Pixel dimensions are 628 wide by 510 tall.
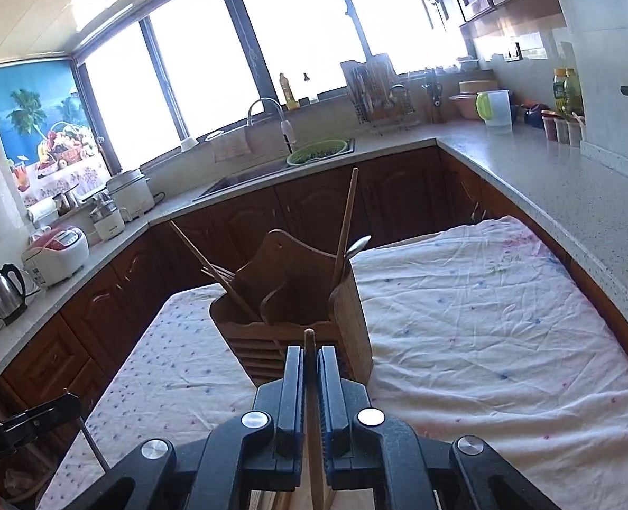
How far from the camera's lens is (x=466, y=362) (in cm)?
32.8

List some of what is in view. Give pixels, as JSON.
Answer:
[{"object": "wooden chopstick", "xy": [313, 442]}]

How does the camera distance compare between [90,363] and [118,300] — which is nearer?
[90,363]

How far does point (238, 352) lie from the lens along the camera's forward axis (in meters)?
0.358

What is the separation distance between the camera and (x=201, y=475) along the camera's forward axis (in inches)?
2.14

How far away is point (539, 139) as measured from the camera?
83.1 centimetres

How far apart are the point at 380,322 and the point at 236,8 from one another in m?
2.113

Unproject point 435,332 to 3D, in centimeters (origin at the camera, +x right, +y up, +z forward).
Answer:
(15.5, -9.7, 38.6)

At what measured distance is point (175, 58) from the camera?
70.61 inches

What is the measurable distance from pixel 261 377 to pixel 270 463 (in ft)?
1.065

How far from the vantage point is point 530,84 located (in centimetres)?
107.4

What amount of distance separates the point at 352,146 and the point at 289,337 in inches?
50.87

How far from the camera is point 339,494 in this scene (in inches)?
9.33

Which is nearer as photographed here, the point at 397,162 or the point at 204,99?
the point at 397,162

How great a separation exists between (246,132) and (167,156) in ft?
2.187

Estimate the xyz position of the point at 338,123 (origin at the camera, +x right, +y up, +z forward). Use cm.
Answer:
(13.8, 72.9, 170.0)

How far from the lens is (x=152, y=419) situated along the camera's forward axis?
380 mm

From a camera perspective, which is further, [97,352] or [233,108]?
[233,108]
